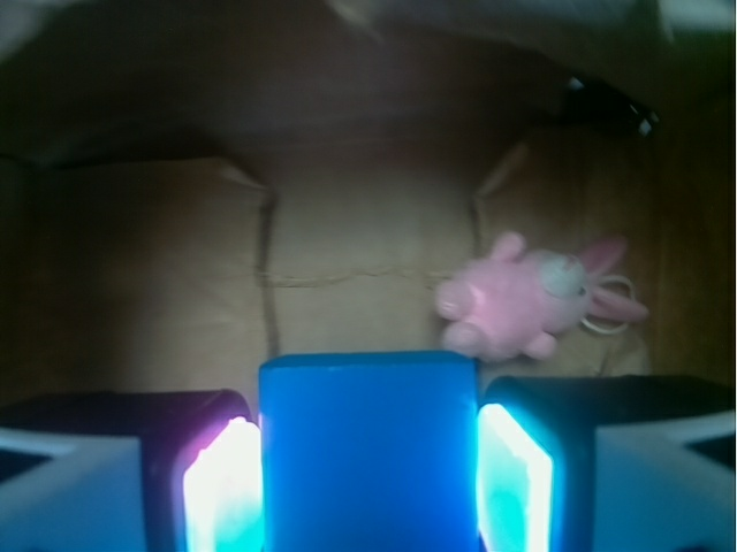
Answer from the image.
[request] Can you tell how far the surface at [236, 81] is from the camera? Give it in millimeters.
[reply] 153 mm
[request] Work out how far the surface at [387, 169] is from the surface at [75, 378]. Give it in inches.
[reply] 7.4 in
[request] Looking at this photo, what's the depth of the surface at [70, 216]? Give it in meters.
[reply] 0.169 m
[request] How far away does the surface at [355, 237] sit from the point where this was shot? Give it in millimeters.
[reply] 193 mm
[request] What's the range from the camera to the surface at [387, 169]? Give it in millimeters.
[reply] 194 mm
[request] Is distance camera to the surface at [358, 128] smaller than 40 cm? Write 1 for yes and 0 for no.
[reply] 1
